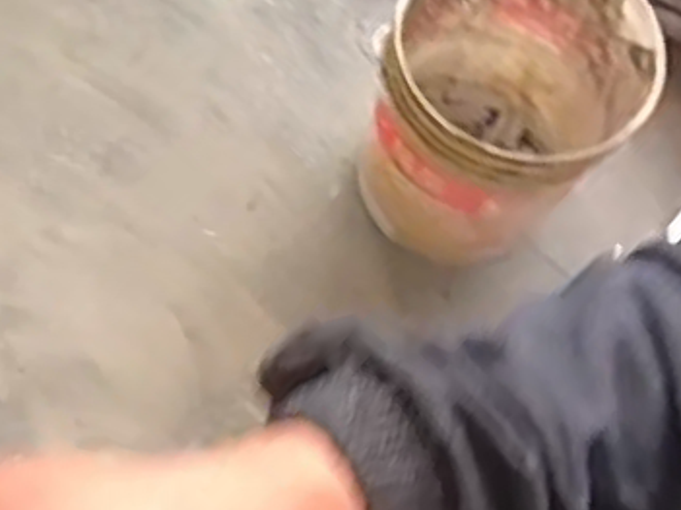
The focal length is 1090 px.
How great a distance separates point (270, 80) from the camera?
5.164 ft

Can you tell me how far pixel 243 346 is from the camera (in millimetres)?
1430

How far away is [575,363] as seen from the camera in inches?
12.31

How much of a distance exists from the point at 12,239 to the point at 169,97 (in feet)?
1.017

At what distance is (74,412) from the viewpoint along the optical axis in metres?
1.387

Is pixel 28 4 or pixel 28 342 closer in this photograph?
pixel 28 342

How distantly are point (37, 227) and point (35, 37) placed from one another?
0.296 meters

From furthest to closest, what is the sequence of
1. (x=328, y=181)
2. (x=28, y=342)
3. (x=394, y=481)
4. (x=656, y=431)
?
(x=328, y=181) → (x=28, y=342) → (x=656, y=431) → (x=394, y=481)

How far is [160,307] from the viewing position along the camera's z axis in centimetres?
142.2

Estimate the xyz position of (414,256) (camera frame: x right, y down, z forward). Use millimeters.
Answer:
(97, 2, 1502)

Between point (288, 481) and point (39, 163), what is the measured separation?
130.4 cm

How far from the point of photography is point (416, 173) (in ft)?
4.267

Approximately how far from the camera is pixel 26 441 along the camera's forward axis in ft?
4.452

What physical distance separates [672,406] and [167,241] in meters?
1.223

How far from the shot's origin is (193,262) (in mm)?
1478

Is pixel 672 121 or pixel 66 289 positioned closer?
pixel 66 289

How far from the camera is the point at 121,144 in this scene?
1.526 metres

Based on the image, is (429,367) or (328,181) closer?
(429,367)

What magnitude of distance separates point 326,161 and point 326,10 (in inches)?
9.38

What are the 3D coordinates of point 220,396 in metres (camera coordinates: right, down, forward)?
(-0.156, 0.183, 1.414)

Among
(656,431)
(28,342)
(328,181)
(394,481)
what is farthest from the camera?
(328,181)

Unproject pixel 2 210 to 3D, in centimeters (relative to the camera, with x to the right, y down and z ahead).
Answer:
(-45.8, -6.0, 144.5)

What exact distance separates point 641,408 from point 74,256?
3.976ft
